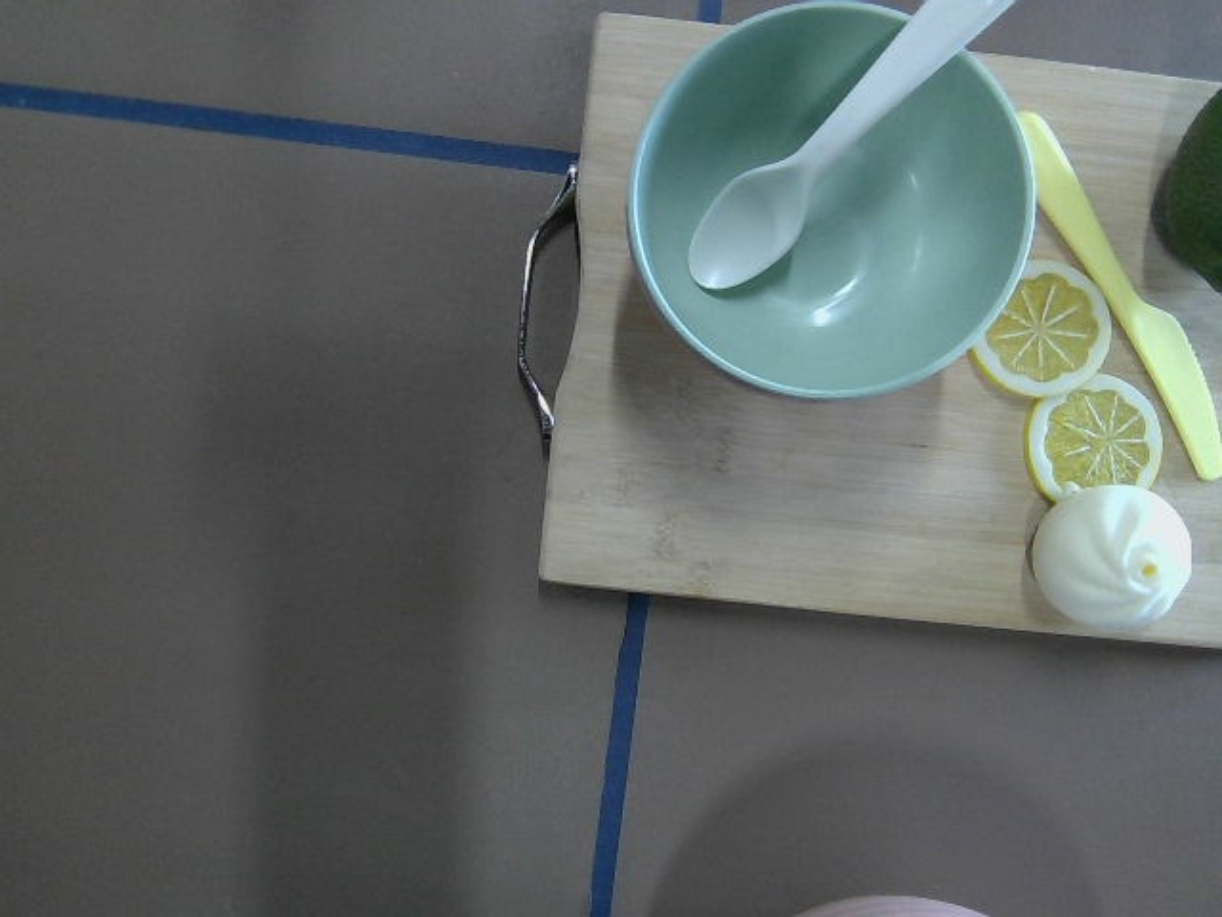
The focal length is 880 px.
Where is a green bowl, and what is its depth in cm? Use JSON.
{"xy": [902, 268], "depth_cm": 33.8}
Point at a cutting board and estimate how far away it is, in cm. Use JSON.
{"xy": [701, 486], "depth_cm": 36.8}
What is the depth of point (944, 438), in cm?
37.1
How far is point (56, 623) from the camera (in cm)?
37.3
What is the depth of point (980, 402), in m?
0.37
